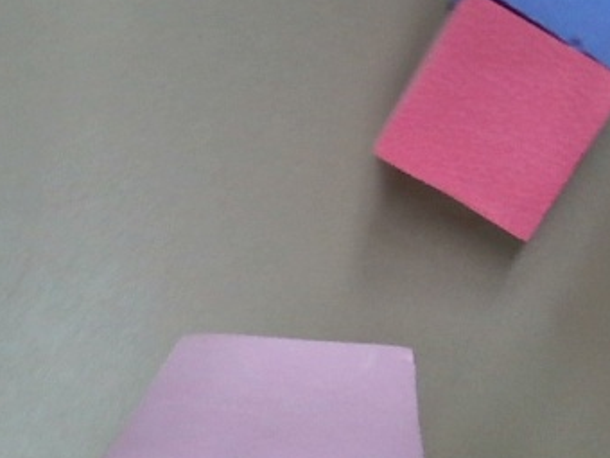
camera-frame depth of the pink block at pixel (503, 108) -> Approx. 22.9 centimeters.
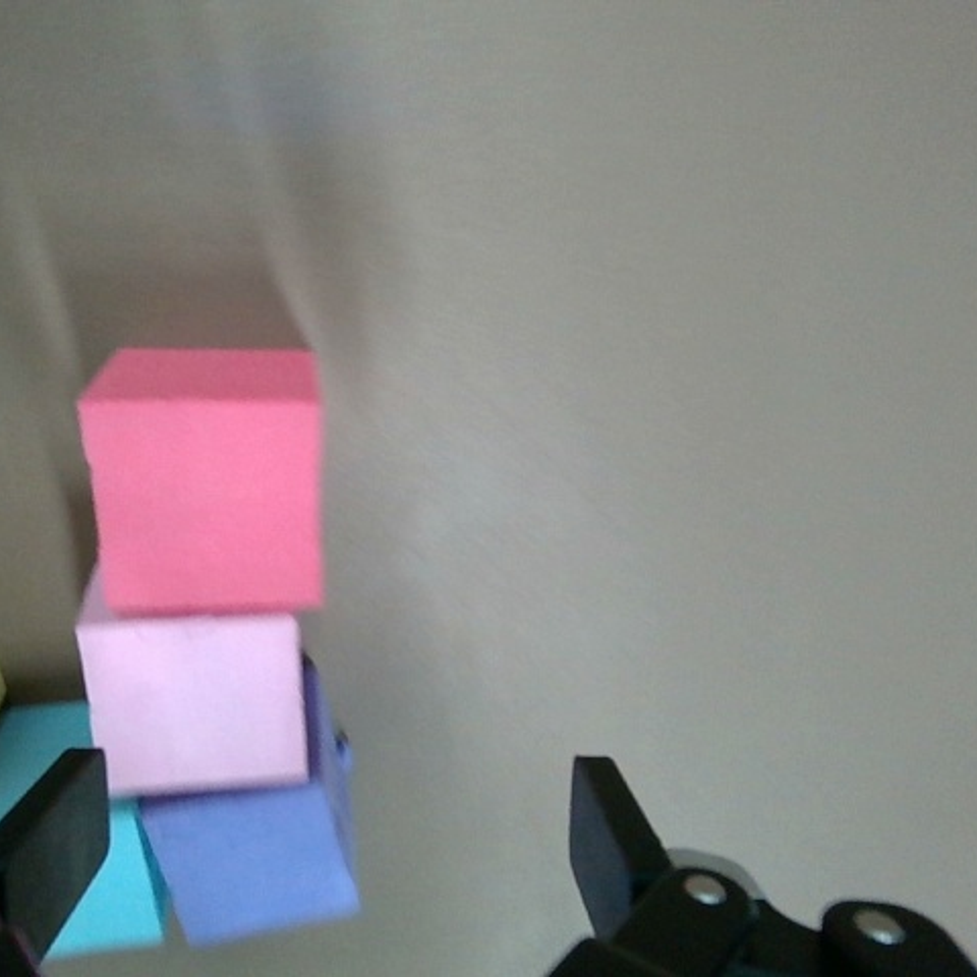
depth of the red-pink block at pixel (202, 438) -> Approx. 19.3 centimeters.
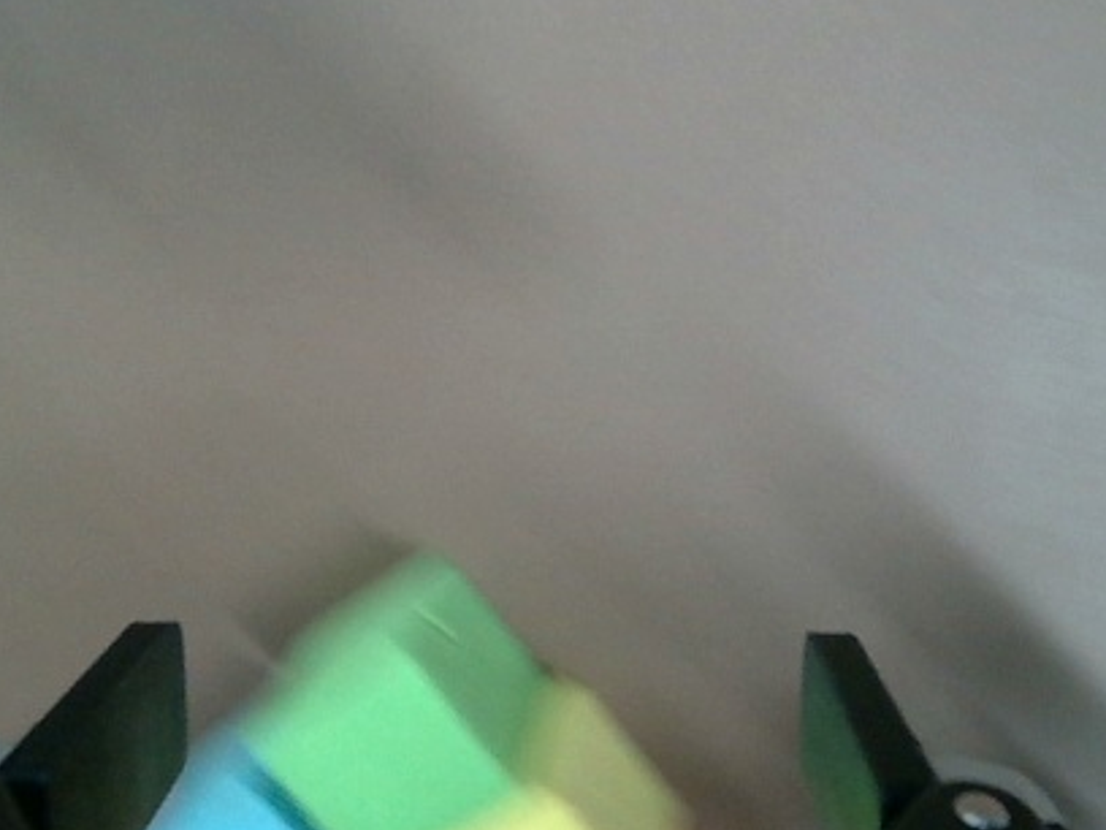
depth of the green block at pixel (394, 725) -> Approx. 30.8 centimeters.
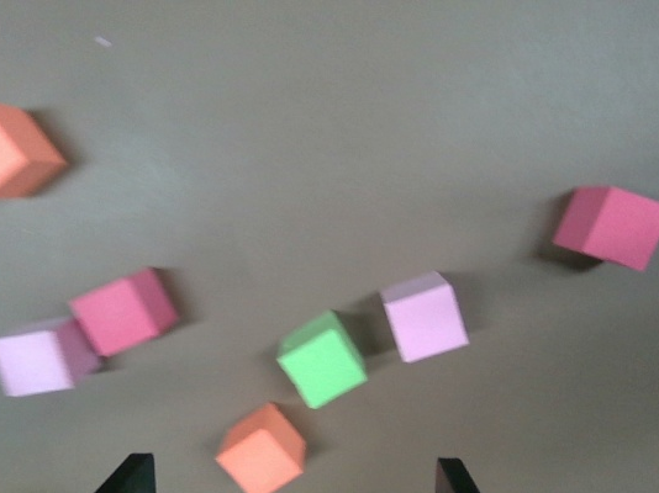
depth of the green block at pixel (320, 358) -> Approx. 44.6 centimeters.
